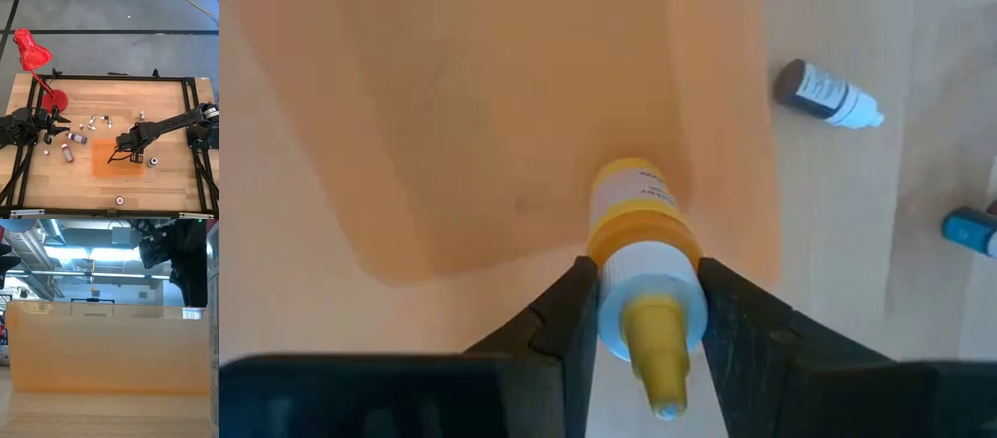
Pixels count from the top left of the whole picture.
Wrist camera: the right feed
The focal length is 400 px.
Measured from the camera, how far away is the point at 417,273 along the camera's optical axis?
19.1 cm

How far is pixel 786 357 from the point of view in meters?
0.061

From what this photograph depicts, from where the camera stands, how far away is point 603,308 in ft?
0.303

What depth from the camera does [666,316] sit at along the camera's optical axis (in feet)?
0.279

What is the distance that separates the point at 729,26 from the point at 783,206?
0.288 ft

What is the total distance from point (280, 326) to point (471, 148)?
0.447 feet

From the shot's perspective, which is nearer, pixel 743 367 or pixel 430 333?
pixel 743 367

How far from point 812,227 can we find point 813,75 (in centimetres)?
7.8

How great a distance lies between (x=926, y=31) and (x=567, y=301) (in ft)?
0.655

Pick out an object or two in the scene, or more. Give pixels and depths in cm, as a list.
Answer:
- yellow dropper bottle (632, 200): 11.8 cm
- white collar (645, 289): 9.0 cm

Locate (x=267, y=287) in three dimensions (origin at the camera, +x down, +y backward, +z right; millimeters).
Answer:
(33, -188, -164)

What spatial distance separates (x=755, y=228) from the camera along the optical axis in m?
0.197

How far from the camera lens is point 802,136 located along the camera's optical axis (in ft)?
0.600

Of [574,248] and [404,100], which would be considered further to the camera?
[574,248]

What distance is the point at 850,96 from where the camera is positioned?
16.2cm

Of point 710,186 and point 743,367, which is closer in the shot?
point 743,367

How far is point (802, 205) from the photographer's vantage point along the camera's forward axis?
7.67 inches

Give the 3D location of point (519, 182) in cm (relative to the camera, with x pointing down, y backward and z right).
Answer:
(-1.7, -18.0, -4.1)
